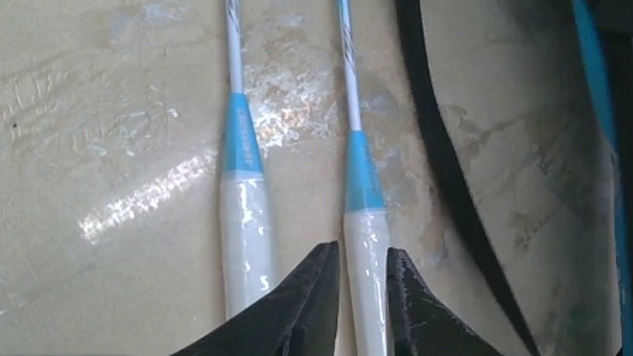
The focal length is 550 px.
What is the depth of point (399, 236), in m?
0.332
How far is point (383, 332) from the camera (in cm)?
28.9
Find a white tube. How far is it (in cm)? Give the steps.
Position in the image: (249, 260)
Opposite edges: (222, 244), (272, 241)
Apparent size = √((272 − 222)² + (244 − 241)²) = 50 px
Real size ≈ 2.4 cm
Depth = focal length × real size / apparent size = 550 × 2.4 / 50 = 26.4 cm
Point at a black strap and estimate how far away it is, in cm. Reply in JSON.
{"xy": [447, 173], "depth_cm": 35.7}
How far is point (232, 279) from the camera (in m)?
0.266
